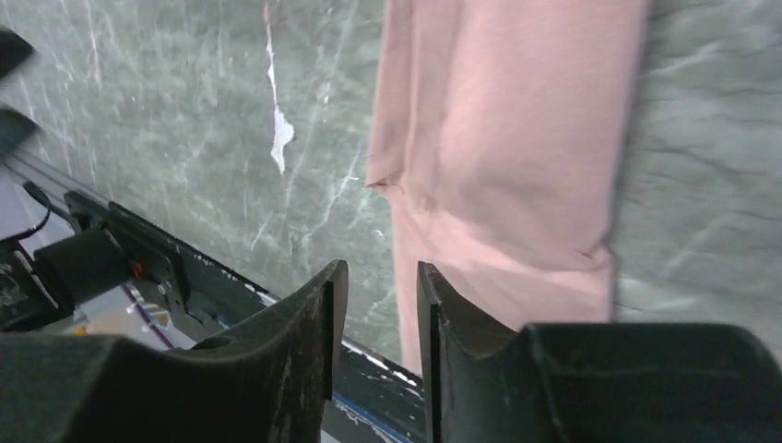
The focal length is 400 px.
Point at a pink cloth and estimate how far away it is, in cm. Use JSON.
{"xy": [506, 78], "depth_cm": 14.1}
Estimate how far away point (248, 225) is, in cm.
27.4
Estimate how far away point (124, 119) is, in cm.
31.0
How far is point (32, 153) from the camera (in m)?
0.466
